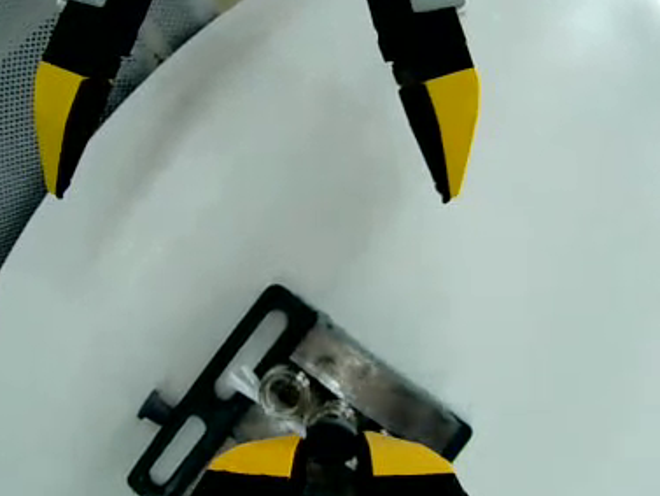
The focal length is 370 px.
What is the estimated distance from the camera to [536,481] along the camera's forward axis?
18.2 cm

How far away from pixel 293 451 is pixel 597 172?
0.899 ft

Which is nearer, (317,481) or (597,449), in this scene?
(317,481)

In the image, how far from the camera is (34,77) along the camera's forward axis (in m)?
0.18

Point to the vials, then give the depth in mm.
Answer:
(289, 388), 147 mm

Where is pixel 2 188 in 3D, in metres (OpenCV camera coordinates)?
(-0.245, -0.048, 0.197)

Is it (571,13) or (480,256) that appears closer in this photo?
(480,256)

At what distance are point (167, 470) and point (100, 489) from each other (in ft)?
0.20

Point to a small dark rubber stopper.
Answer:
[330,430]

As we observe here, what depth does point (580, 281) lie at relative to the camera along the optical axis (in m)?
0.21

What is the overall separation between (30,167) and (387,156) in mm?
258

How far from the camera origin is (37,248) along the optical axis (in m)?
0.19

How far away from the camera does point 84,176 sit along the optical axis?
0.660 ft

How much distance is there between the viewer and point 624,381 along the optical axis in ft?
0.65

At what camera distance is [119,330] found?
18.7 cm

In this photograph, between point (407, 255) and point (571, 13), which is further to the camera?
point (571, 13)

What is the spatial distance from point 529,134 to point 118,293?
0.931 ft

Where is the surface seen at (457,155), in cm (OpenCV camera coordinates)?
(5.0, -3.6, 13.7)

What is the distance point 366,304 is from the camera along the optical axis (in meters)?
0.20
